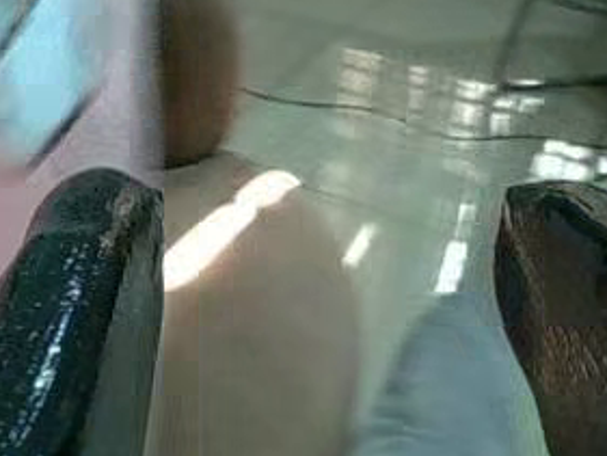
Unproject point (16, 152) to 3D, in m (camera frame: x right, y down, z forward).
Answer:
(-0.065, -0.017, 0.195)

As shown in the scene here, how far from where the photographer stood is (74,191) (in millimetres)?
91

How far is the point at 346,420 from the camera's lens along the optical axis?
0.652 metres

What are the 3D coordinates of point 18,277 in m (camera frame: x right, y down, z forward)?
(-0.024, 0.004, 0.074)

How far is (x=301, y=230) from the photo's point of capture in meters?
0.791

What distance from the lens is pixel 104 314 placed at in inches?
2.75

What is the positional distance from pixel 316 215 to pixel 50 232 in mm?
738

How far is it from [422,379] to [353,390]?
52 millimetres

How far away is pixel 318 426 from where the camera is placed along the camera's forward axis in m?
0.624

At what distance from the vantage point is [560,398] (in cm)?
8.8

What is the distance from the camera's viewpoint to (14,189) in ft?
0.635

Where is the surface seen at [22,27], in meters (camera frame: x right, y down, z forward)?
(-0.066, -0.047, 0.198)

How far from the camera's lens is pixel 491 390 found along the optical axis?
67.0 centimetres

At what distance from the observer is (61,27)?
203 mm
